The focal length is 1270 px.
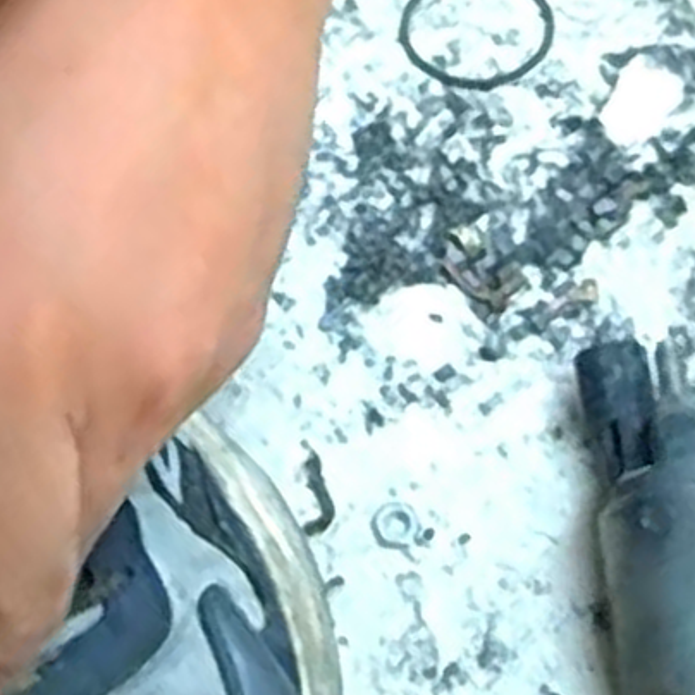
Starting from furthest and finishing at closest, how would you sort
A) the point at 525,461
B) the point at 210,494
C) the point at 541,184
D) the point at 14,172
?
1. the point at 541,184
2. the point at 525,461
3. the point at 210,494
4. the point at 14,172

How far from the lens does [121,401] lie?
0.20 metres

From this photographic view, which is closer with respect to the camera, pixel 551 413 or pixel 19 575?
pixel 19 575

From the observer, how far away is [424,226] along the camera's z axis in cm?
43.6

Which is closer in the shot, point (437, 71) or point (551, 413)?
point (551, 413)

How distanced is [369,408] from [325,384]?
0.055 ft

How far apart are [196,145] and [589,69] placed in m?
0.29

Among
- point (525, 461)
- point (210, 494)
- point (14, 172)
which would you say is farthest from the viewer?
point (525, 461)

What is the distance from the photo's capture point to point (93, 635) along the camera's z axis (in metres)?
0.32

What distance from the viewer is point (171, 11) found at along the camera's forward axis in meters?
0.20

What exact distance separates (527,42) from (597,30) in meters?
0.03

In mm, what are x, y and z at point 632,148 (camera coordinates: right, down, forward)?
(101, -71, 446)

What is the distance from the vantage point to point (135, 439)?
0.690 feet

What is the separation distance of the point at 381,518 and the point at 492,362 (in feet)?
0.21

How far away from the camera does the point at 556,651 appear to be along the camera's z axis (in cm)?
36.7

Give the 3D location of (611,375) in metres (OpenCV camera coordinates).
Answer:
(0.078, 0.008, 0.374)

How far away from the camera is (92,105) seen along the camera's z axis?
0.655 ft

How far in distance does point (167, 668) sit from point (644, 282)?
0.669ft

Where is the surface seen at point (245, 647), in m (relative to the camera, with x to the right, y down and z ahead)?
(-0.026, 0.077, 0.331)

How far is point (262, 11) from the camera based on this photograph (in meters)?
0.21

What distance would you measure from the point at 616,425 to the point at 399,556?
0.07 m

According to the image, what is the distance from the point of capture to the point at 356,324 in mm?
420

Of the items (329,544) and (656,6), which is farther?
(656,6)
